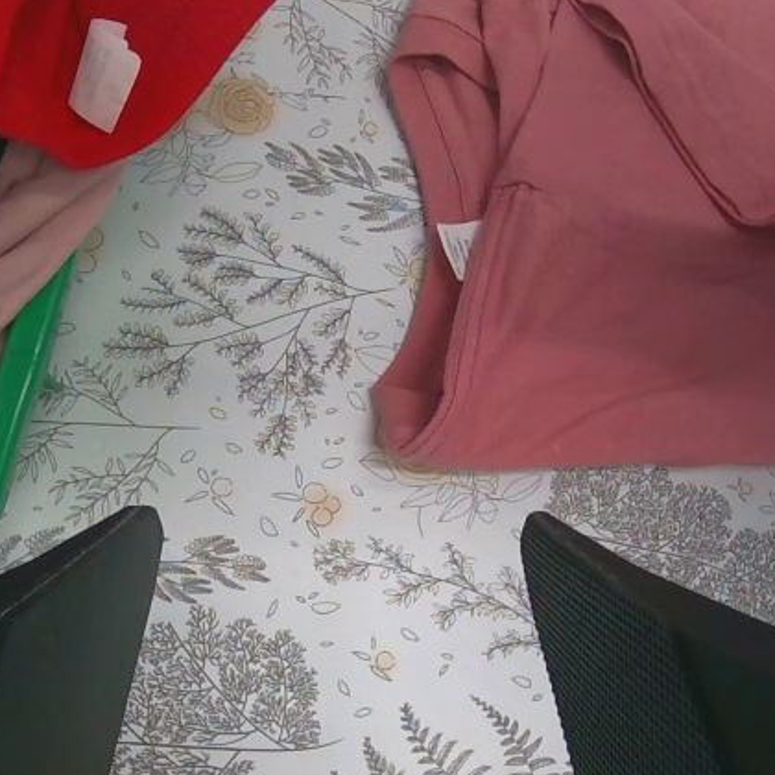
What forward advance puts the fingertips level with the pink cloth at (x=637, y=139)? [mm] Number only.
236
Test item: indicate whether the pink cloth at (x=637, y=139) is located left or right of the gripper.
right
